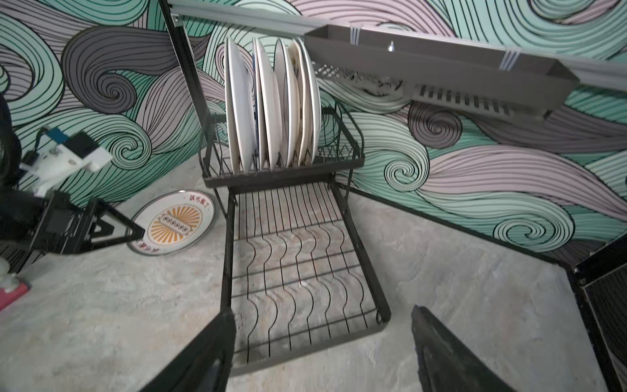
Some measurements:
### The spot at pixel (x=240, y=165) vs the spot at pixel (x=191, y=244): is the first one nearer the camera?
Yes.

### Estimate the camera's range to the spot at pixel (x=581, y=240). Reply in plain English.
Its depth is about 525 mm.

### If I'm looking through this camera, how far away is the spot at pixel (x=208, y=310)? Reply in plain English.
I'd say 430 mm.

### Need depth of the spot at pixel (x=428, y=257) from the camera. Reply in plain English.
Looks like 533 mm.

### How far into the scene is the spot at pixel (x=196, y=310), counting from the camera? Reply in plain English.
Depth: 429 mm.

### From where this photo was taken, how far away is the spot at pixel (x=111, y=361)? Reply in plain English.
Somewhere near 370 mm.

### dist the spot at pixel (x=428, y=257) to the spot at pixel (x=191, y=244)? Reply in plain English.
It comes to 567 mm.

